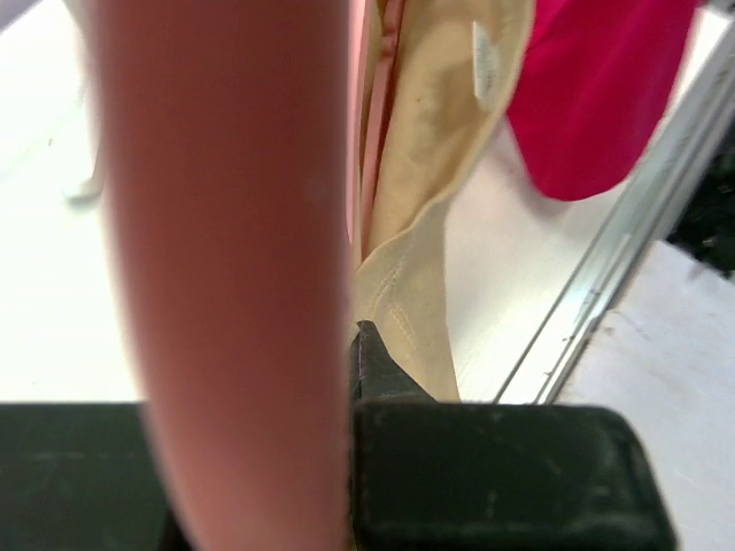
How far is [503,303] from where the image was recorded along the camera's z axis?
1.395 ft

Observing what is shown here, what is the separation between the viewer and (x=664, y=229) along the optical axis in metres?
0.448

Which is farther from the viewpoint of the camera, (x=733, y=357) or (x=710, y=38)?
(x=710, y=38)

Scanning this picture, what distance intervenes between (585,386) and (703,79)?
0.386 metres

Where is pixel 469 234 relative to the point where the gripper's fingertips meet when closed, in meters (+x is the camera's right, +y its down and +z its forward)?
(0.115, -0.062, 0.299)

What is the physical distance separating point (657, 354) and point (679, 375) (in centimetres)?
2.5

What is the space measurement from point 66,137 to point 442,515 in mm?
592

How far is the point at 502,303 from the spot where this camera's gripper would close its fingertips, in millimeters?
310

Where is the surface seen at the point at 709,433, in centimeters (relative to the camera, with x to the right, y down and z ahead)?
(30.4, 13.3, 38.6)

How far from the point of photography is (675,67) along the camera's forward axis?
0.972ft

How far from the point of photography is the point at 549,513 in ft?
0.099

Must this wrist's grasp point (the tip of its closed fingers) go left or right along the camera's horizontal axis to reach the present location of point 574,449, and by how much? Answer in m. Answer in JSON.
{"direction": "right", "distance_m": 0.021}

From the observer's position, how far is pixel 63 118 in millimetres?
499

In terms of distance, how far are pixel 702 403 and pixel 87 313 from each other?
1.869 feet

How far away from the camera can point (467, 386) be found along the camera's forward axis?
1.319 ft

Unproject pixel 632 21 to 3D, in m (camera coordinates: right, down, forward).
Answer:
(0.170, -0.161, 0.277)

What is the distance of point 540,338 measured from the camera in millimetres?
416

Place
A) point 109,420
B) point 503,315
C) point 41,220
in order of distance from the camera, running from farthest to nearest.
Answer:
point 41,220 → point 503,315 → point 109,420

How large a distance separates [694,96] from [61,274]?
699 mm

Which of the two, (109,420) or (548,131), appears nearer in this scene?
(109,420)

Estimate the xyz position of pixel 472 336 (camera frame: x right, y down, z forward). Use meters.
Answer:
(0.105, 0.053, 0.416)

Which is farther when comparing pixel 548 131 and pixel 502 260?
pixel 502 260

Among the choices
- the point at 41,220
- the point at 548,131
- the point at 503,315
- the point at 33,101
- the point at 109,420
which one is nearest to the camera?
the point at 109,420

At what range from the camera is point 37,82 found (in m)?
0.515

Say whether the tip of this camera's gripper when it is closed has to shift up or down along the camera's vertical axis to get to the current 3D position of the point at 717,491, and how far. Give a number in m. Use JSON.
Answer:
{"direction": "down", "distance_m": 0.160}

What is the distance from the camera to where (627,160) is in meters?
0.358

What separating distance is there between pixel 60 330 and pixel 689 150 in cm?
66.5
